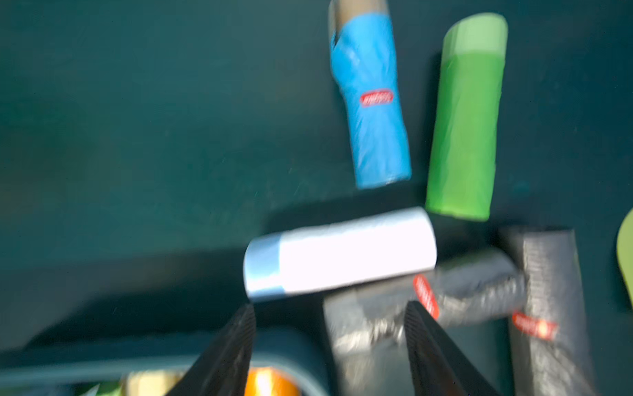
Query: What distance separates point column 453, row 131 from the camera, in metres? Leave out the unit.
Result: 0.184
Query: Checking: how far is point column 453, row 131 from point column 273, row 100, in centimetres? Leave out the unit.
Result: 16.2
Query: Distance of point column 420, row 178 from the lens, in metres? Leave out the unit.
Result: 0.220
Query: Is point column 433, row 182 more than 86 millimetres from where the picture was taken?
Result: Yes
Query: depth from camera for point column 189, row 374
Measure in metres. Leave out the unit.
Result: 0.064
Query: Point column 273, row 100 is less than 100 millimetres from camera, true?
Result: No
